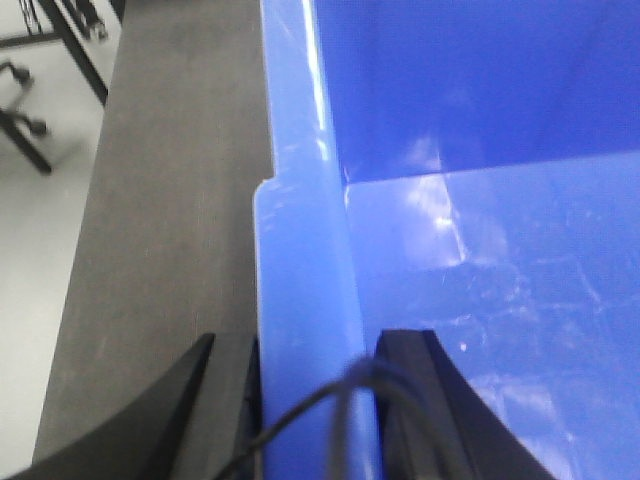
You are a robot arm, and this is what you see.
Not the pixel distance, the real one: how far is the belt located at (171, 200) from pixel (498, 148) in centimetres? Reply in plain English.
Close to 40.6 cm.

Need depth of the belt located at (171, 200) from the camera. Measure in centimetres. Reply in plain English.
Depth: 59.6 cm.

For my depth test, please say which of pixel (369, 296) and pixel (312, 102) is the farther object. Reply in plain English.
I'd go with pixel (369, 296).

